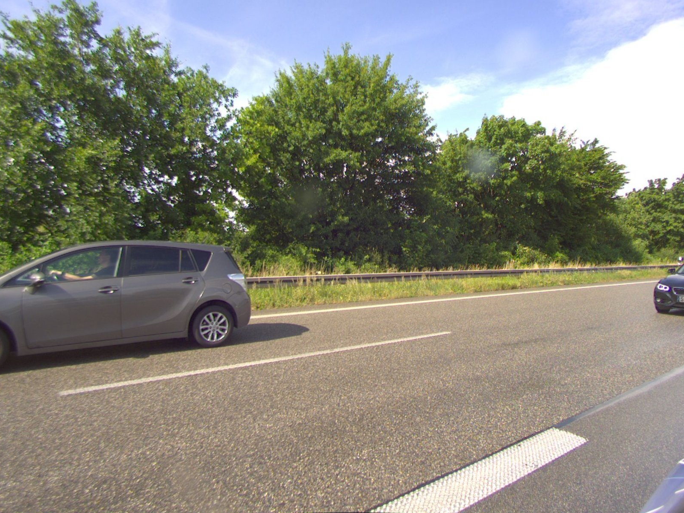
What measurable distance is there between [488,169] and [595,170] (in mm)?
11128

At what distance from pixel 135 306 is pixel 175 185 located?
13192mm

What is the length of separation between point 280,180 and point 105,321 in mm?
12663

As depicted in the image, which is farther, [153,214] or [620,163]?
[620,163]

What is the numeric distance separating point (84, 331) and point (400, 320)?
18.8 ft

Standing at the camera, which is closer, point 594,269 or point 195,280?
point 195,280

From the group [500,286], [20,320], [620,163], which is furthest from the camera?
[620,163]

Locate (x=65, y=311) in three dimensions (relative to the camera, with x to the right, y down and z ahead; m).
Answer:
(-3.53, 0.68, 5.52)

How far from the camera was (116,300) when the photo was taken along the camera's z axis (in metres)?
5.83

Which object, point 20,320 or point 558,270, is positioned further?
point 558,270

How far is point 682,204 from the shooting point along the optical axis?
1574 inches

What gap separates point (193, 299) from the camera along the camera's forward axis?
641cm

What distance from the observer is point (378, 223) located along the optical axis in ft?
64.7

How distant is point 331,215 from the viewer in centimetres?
1794

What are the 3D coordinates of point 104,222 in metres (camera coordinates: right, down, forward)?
(-6.65, -0.92, 12.03)

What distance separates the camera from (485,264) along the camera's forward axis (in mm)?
22148

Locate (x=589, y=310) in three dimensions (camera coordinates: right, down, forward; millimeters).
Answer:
(6308, 1321, 10679)

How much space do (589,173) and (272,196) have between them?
20667 millimetres

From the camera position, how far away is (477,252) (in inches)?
900

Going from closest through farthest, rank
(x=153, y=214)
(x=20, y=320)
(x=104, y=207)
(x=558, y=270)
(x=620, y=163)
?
(x=20, y=320), (x=104, y=207), (x=153, y=214), (x=558, y=270), (x=620, y=163)

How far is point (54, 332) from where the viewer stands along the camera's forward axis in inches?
214

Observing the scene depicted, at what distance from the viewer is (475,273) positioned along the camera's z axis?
17.6 metres

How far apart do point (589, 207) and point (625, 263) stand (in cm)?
457
